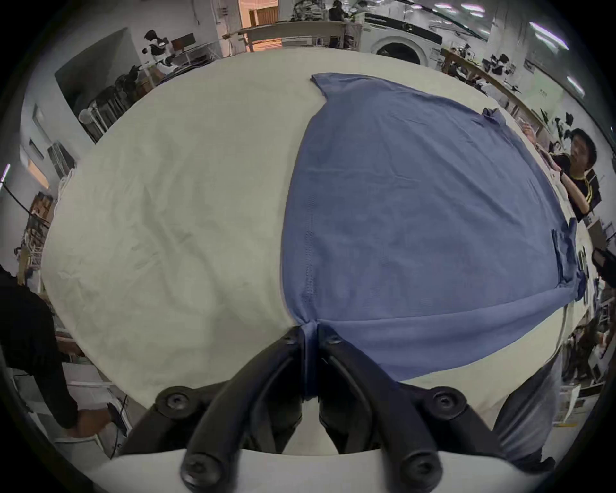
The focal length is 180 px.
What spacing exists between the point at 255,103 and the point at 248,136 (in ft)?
0.285

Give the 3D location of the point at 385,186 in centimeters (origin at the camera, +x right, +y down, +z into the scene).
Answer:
(8.6, -6.7, 18.4)

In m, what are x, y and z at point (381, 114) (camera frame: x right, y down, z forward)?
(0.107, -0.195, 0.208)

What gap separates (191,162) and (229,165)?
56 millimetres

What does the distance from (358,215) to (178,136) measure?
0.275 metres

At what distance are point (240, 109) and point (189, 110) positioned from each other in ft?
0.413

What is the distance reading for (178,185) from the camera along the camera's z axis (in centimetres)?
17.0

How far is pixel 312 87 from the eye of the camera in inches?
9.20

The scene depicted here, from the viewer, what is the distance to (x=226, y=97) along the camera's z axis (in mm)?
231

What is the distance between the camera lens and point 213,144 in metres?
0.185

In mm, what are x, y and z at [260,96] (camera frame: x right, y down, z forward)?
(-77, -244, 224)

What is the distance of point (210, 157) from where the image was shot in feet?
0.590

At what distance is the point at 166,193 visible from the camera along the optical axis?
0.166 m

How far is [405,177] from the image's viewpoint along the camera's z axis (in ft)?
0.611

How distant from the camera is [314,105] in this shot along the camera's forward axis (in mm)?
215

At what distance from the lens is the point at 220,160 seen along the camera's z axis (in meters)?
0.179

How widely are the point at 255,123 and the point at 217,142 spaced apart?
56mm

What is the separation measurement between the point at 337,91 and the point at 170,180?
0.289m
